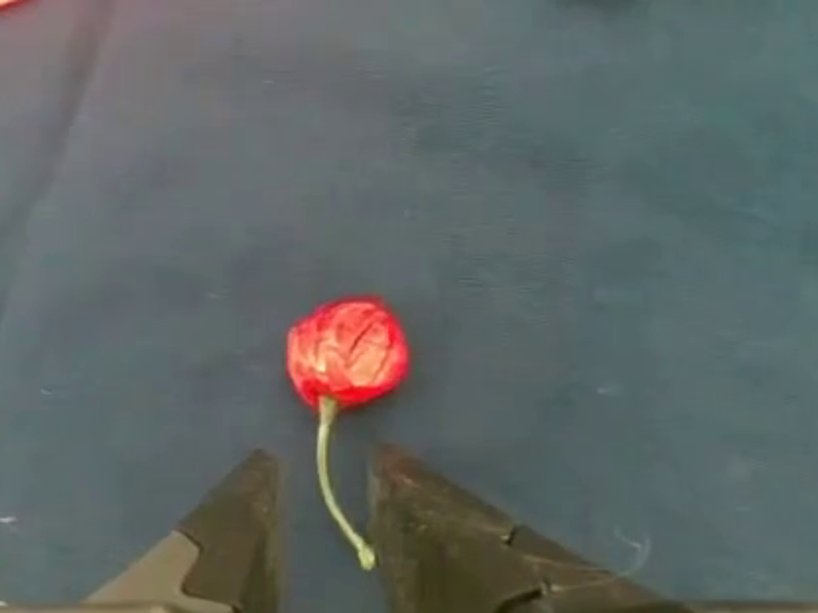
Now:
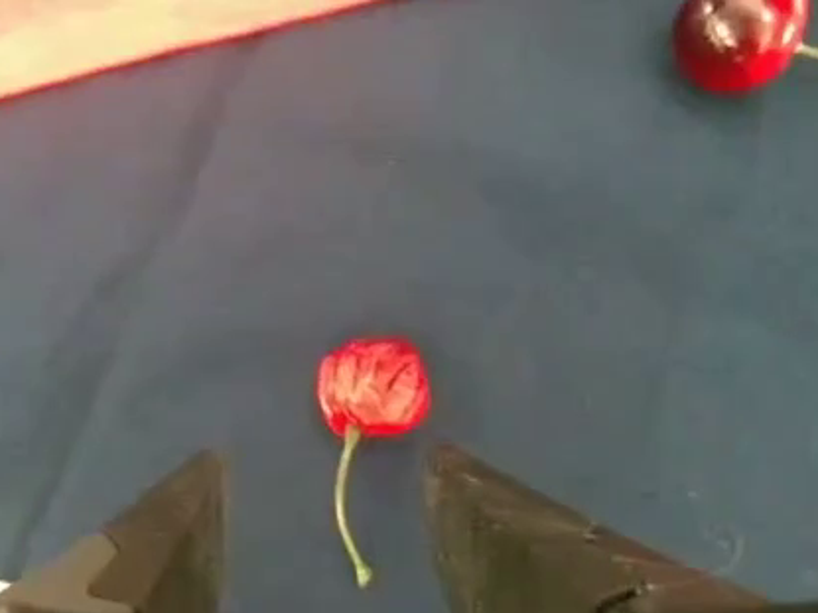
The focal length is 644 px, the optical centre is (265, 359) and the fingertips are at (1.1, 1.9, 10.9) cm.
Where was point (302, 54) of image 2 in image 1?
out of view
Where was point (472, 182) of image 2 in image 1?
[362, 93]
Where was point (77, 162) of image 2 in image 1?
out of view
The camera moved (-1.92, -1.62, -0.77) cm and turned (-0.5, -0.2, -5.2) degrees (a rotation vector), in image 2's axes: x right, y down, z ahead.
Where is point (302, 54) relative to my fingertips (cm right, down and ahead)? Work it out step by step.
In image 1: out of view, so can't triangulate
Depth ≈ 14.6 cm
Right of the camera = (x - centre x) × depth / focal length = (302 - 265) × 14.6 / 644 = 0.8 cm
Down from the camera = (y - centre y) × depth / focal length = (54 - 359) × 14.6 / 644 = -6.9 cm
From the fingertips = (right, down, depth) - fingertips = (0.8, -6.9, 14.6) - (1.1, 1.9, 10.9) = (-0.3, -8.8, 3.7) cm
Would the fingertips close on that exact spot? no
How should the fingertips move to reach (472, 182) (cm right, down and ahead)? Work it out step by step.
In image 1: (362, 93)
Lens distortion: small
Without the rotation = (362, 93) rotated by (0.5, 0.2, 5.2) degrees = (389, 96)
Disparity in y = 96 - 182 = -86 px
Pixels from centre = 96 - 359 = -263 px
Depth = (focal length × move down - pixels from centre × move ahead) / disparity = (644 × (-1.62) - (-263) × (-0.77)) / (-86) = (-1043.28 - 202.51) / (-86) = -1245.79 / (-86) = 14.5 cm
Right of the camera = (x - centre x) × depth / focal length = (472 - 265) × 14.5 / 644 = 4.7 cm
Down from the camera = (y - centre y) × depth / focal length = (182 - 359) × 14.5 / 644 = -4.0 cm
From the fingertips = (right, down, depth) - fingertips = (4.7, -4.0, 14.5) - (1.1, 1.9, 10.9) = (3.6, -5.9, 3.6) cm
Would the fingertips close on that exact spot? no
